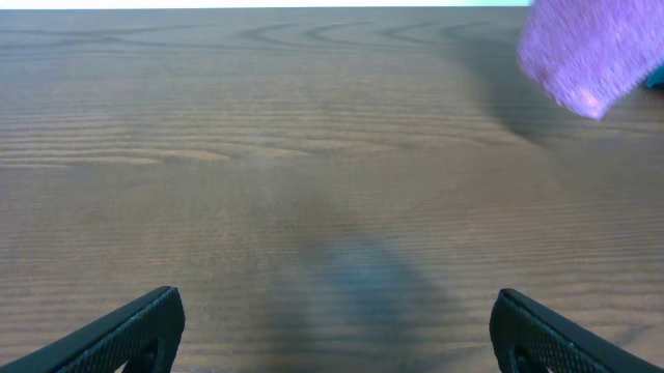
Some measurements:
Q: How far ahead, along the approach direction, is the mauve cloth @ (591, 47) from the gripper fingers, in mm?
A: 200 mm
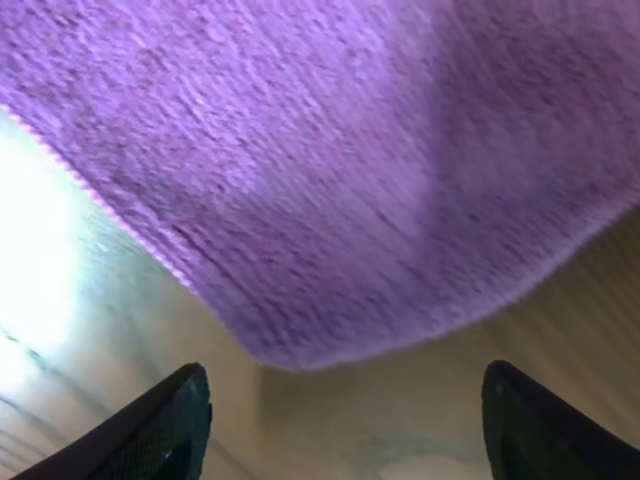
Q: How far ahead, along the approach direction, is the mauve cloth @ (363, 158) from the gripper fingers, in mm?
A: 47 mm
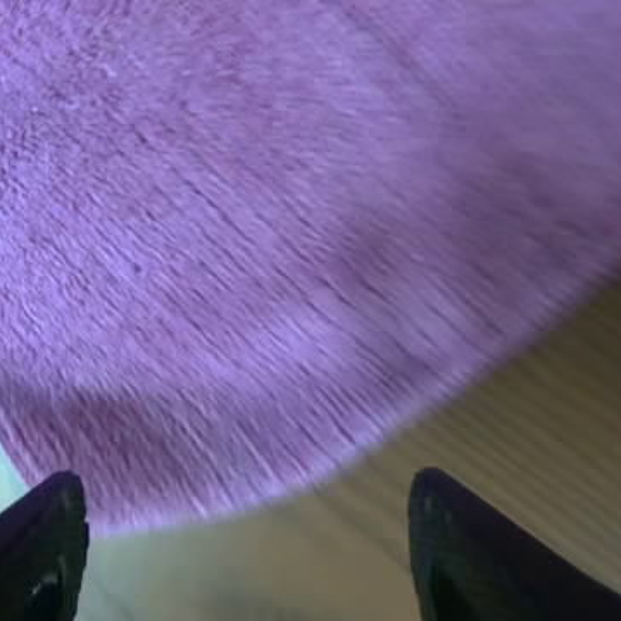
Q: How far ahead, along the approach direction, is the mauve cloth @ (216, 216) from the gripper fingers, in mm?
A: 89 mm
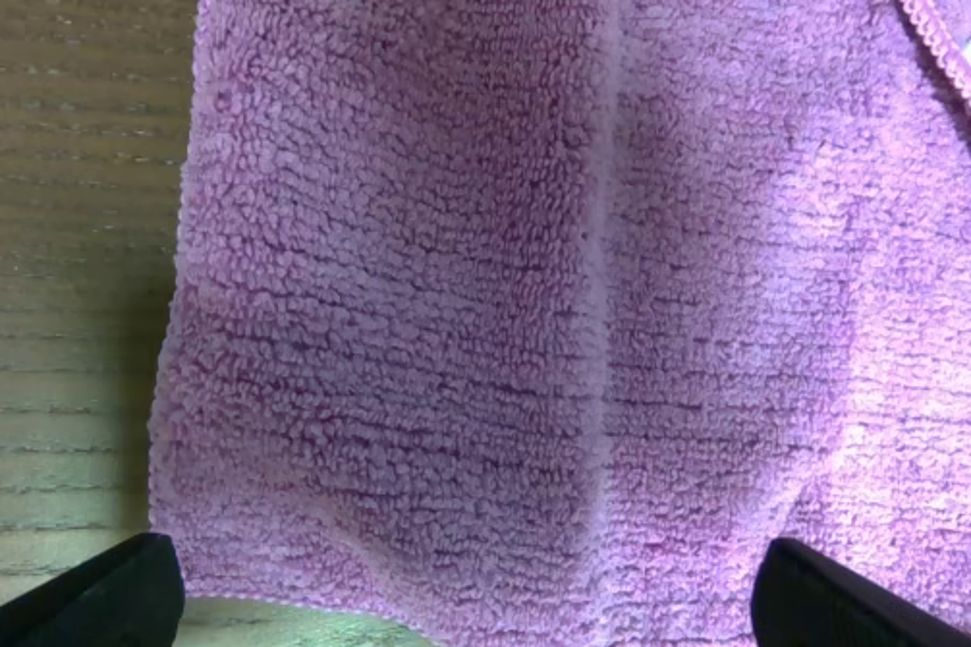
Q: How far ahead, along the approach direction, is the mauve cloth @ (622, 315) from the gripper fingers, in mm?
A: 51 mm
